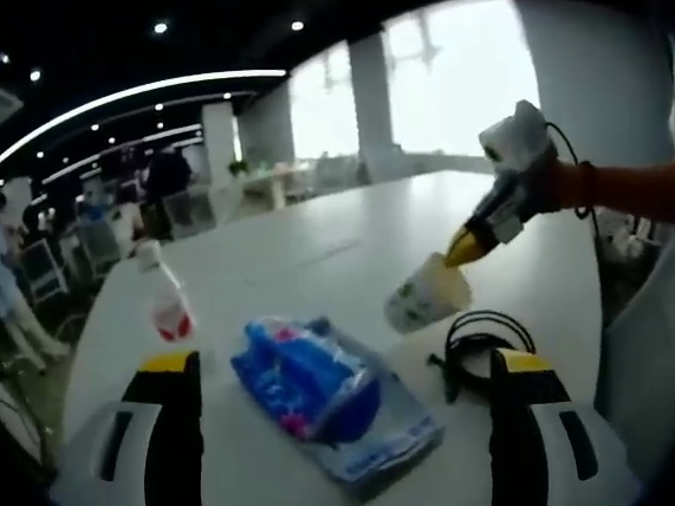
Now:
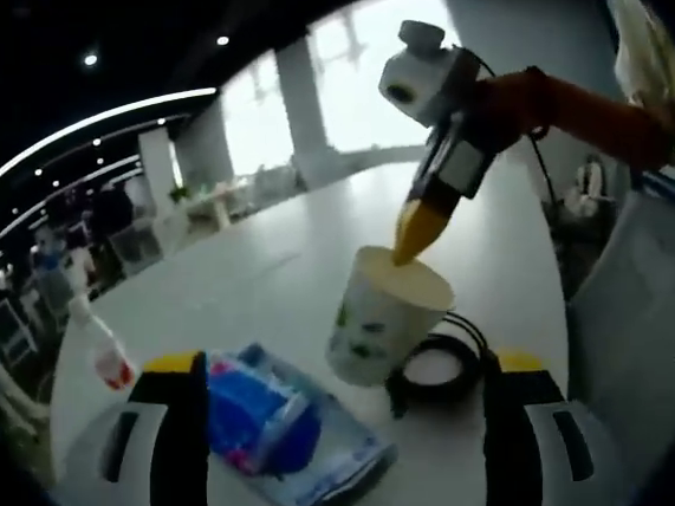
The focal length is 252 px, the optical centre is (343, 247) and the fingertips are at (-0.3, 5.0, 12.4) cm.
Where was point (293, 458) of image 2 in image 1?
[350, 428]
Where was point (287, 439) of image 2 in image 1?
[348, 409]
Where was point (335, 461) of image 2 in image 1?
[392, 435]
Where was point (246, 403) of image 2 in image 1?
[316, 371]
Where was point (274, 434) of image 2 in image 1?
[338, 403]
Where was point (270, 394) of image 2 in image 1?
[336, 365]
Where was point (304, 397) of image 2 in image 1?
[369, 372]
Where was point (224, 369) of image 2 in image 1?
[290, 336]
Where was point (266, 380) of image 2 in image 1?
[332, 352]
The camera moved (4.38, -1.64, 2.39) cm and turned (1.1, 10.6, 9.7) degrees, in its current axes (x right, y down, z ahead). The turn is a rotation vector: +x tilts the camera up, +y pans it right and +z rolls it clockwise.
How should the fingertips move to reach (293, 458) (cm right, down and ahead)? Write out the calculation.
Match in image 1: (350, 428)
Lens distortion: too large to triangulate
Estimated depth ≈ 15.7 cm
Right of the camera ≈ -4.3 cm
Down from the camera ≈ 18.2 cm
Offset = (right, down, depth) - fingertips = (-4.3, 18.2, 15.7) - (-0.3, 5.0, 12.4) = (-4.0, 13.2, 3.3) cm
If I closed now, would that point be between the fingertips? no
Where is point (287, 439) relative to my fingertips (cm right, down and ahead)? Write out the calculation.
Match in image 1: (348, 409)
Lens distortion: too large to triangulate
Estimated depth ≈ 17.1 cm
Right of the camera ≈ -4.9 cm
Down from the camera ≈ 17.0 cm
Offset = (right, down, depth) - fingertips = (-4.9, 17.0, 17.1) - (-0.3, 5.0, 12.4) = (-4.6, 12.0, 4.7) cm
If I closed now, would that point be between the fingertips? no
